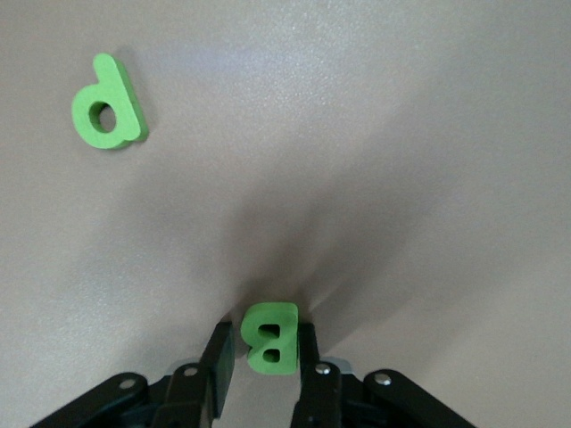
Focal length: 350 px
Is the point at (503, 112) more than 8.3 cm from where the picture was taken? True or false?
true
What's the camera's distance to the point at (492, 252)? I need it in cm.
roughly 14.6 cm
Tell me how far into the scene the point at (121, 272) sits, measured from the camera. I need it in cm.
roughly 15.0 cm
depth check: the point at (214, 402) vs the point at (260, 372), which is farther
the point at (260, 372)
In this picture, how far from the camera is the point at (277, 144)? I need it in cm.
roughly 13.8 cm
How far apart are the point at (492, 252) and the point at (121, 272) in real space, point to point? I need it in cm.
roughly 16.0 cm
How far do you reckon the point at (260, 372) is from the point at (123, 322)? I need it in cm.
roughly 6.6 cm
